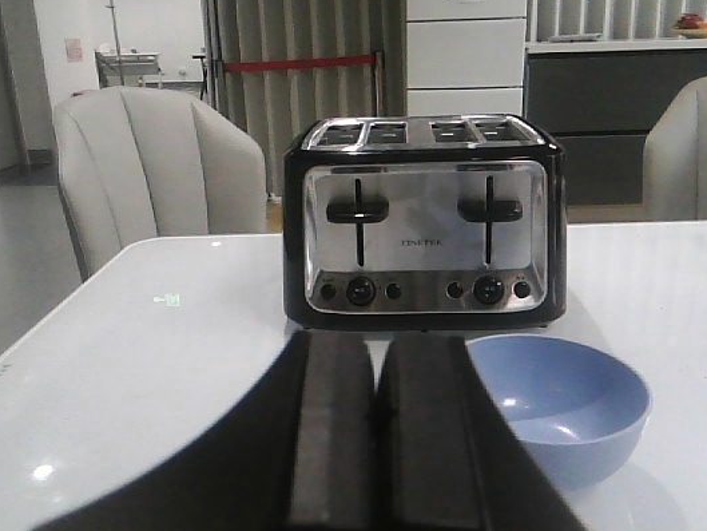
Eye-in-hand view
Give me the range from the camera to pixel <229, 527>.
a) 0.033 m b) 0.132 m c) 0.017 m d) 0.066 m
d
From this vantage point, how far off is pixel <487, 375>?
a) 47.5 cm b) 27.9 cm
a
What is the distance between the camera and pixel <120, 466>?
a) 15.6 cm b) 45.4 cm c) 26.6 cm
b
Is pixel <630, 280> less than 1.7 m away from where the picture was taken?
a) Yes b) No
a
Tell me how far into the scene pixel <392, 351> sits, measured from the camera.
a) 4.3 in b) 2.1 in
a
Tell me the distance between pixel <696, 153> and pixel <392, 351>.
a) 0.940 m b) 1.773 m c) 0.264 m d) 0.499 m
b
